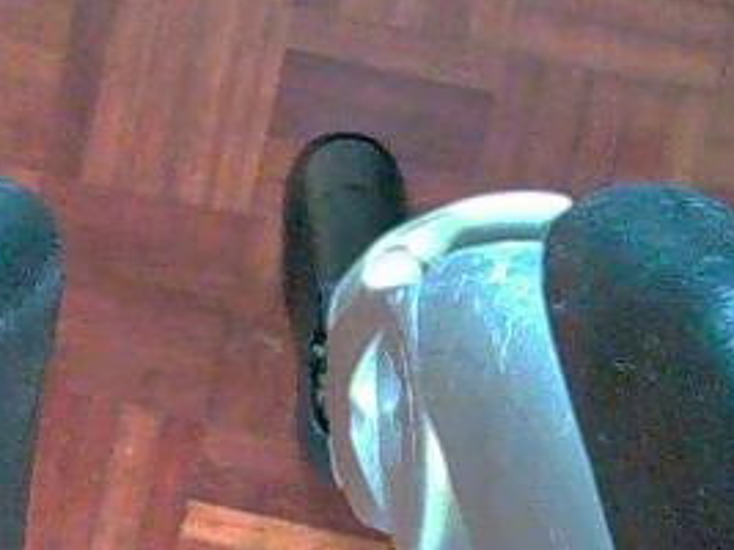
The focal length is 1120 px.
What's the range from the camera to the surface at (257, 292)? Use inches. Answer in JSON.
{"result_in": 26.3}
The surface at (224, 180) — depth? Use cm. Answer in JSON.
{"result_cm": 65.4}
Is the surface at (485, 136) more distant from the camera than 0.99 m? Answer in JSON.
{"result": false}
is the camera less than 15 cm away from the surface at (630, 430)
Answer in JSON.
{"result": true}
